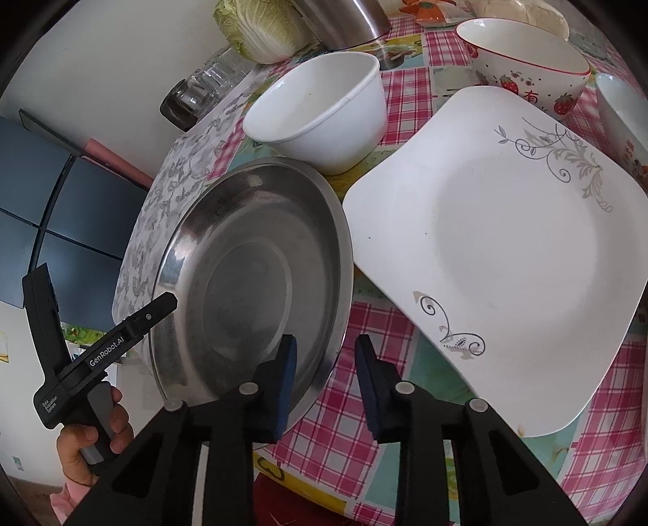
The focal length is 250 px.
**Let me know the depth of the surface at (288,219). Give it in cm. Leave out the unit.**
19.4

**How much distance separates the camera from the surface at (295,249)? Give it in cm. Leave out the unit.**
18.5

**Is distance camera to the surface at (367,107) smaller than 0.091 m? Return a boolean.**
false

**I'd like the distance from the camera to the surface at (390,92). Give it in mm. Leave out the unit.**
187

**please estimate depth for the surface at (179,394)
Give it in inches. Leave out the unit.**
7.2

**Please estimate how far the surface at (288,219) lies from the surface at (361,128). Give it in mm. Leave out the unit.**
90

